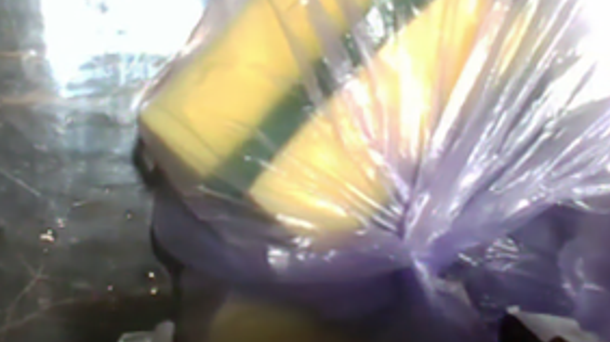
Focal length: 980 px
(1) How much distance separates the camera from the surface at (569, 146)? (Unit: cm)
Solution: It's about 21 cm away.
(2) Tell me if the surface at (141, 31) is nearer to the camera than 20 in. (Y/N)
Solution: Y
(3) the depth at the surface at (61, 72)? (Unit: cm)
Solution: 30 cm, roughly.
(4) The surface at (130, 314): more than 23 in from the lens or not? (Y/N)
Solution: N
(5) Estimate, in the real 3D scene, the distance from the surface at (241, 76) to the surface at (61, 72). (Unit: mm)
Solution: Roughly 102 mm.
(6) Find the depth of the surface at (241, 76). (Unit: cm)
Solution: Estimated at 22 cm.
